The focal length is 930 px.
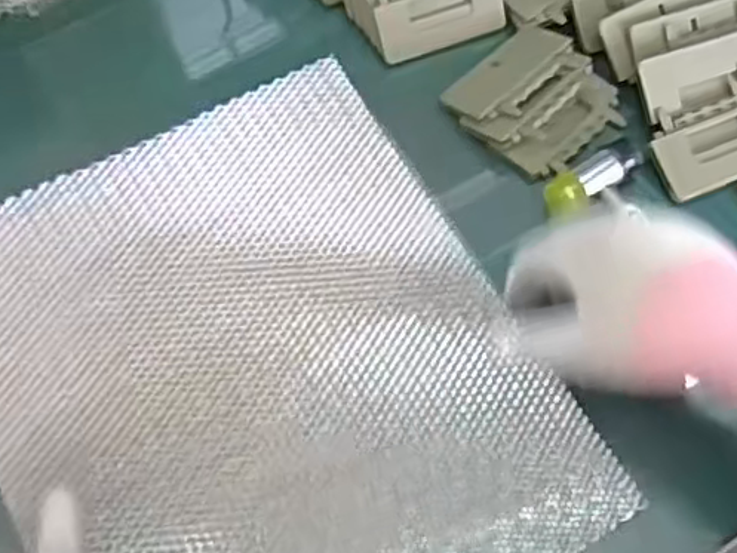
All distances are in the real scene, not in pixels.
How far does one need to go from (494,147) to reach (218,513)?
0.263m

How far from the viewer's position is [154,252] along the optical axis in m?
0.552

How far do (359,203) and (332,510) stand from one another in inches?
7.03

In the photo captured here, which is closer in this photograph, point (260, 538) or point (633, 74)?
point (260, 538)

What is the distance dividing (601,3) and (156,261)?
12.62 inches

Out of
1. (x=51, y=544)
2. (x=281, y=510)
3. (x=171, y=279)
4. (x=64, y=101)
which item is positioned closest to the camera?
(x=51, y=544)

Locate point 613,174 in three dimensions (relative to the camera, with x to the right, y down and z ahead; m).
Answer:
(0.143, -0.060, 0.534)

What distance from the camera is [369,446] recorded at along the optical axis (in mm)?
504

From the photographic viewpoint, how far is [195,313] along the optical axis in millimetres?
537

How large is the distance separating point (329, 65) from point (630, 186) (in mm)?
202

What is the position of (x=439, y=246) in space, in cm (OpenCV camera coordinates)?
(4.2, -1.7, 54.4)

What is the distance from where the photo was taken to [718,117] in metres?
0.555

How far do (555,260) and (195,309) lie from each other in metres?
0.209

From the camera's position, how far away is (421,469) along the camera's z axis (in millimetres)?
497

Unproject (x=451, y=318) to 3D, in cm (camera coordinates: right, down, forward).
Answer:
(4.7, 2.3, 52.5)

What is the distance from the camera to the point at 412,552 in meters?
0.479

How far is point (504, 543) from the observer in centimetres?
47.3

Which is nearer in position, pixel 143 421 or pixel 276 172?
pixel 143 421

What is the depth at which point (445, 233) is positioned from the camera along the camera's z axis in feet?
1.792

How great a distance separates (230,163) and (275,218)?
4.4cm

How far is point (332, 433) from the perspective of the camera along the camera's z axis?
508 mm

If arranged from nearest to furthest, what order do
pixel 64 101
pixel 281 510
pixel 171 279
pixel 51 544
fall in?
1. pixel 51 544
2. pixel 281 510
3. pixel 171 279
4. pixel 64 101

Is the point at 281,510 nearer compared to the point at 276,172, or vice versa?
the point at 281,510
